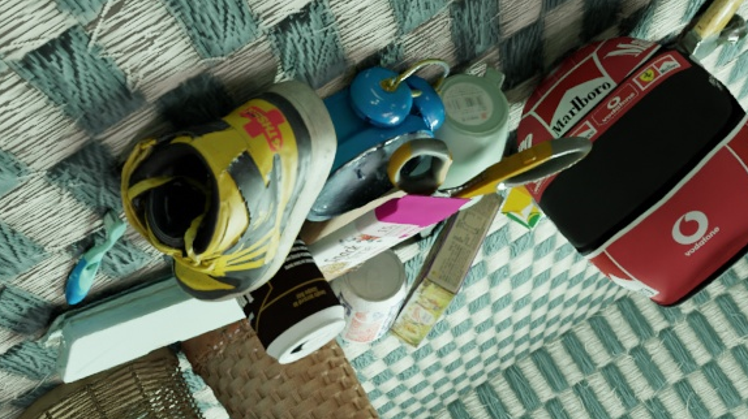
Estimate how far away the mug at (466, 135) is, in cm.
100.5
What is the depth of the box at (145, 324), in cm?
102.4
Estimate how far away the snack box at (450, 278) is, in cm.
132.4
